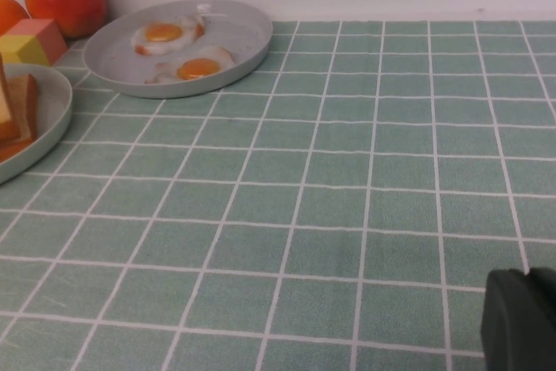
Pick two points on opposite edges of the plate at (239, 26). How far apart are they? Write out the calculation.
Physical span ~ 18.5 cm
Edges: (84, 62), (272, 36)
Apparent span = sqrt((272 - 84)**2 + (62 - 36)**2) = 190 px
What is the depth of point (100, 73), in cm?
46.3
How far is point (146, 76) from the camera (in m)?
0.459
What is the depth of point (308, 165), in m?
0.363
